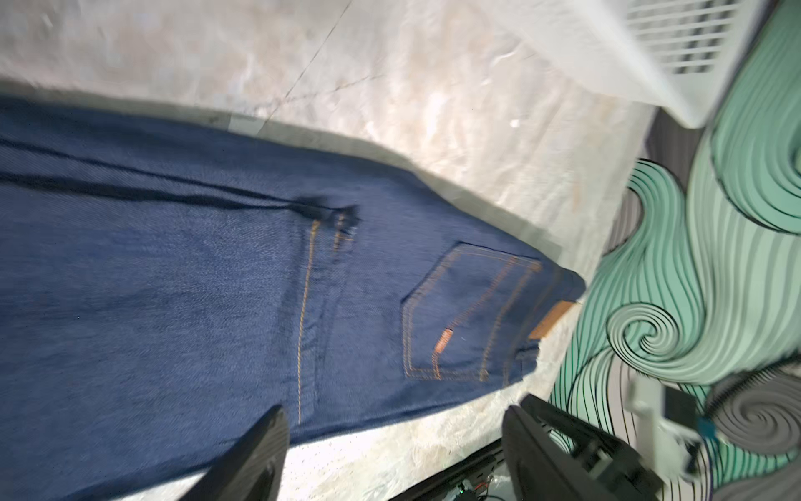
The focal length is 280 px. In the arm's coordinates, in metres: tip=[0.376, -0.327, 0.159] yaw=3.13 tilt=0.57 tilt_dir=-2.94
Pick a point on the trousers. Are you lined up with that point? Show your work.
Trousers: pixel (226, 275)
Where the gripper would land: (296, 272)
Offset right in the image ≈ -0.043 m
Offset up in the image ≈ 0.007 m
Image right, in the arm's axes = (cos(yaw), sin(yaw)) = (cos(3.13), sin(3.13)) = (-1.000, 0.012)
Image up, in the arm's axes = (-sin(yaw), cos(yaw)) = (-0.012, -1.000)
Move = offset right × image right + offset up × image up = -0.043 × (-1.000, 0.012) + 0.007 × (-0.012, -1.000) = (0.043, -0.008) m
New position = tip + move = (0.376, -0.327) + (0.043, -0.008) = (0.419, -0.335) m
Length of the move = √(0.043² + (-0.008)²) = 0.044 m
Lined up (within 0.02 m)? 0.044 ≥ 0.02, so no
